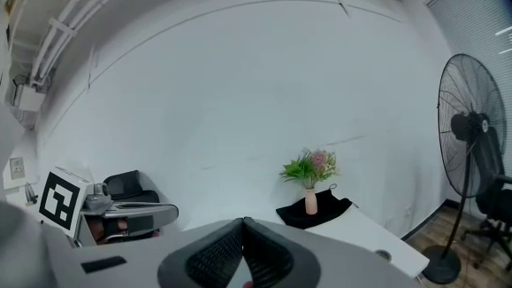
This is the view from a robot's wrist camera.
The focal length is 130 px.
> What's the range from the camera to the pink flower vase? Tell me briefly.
Somewhere near 57.3 cm.
